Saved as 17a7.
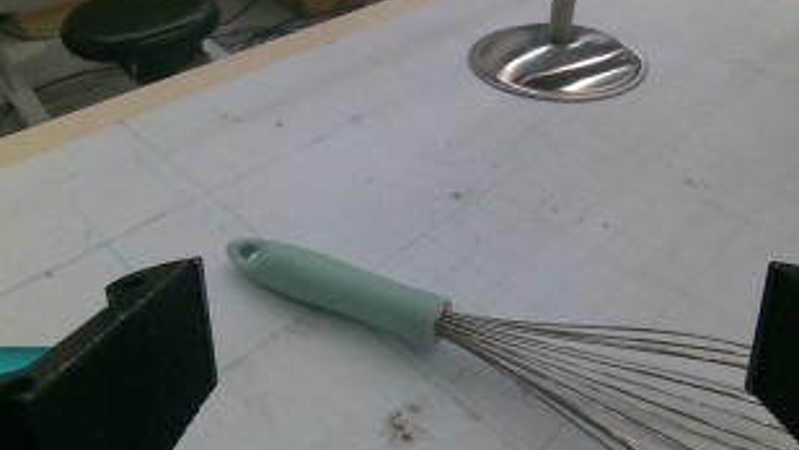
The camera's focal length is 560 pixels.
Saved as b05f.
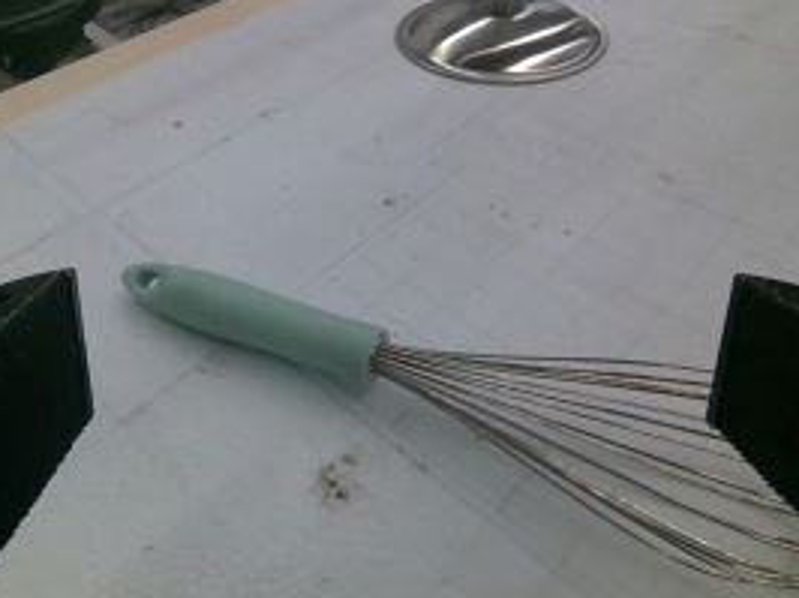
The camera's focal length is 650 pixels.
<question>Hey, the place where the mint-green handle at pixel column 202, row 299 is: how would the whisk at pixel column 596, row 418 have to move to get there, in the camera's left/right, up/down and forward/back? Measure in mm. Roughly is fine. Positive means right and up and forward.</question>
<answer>[-151, 43, 31]</answer>
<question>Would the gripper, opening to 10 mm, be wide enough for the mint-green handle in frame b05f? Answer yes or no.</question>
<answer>No.</answer>
